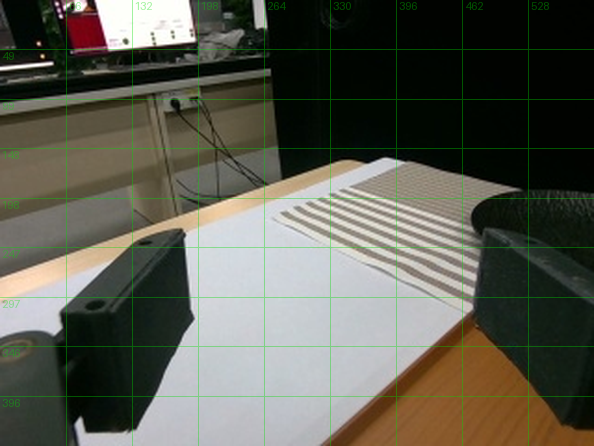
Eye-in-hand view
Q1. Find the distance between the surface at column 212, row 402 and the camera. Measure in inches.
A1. ~10.7 inches

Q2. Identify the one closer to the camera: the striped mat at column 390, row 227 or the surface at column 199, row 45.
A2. The striped mat at column 390, row 227

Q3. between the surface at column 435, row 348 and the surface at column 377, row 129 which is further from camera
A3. The surface at column 377, row 129

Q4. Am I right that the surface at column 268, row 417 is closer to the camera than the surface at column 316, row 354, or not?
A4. Yes

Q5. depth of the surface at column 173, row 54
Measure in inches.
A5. ~75.3 inches

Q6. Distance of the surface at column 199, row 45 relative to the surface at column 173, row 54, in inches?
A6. ~5.5 inches

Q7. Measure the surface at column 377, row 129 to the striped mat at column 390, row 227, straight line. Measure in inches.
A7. ~25.9 inches

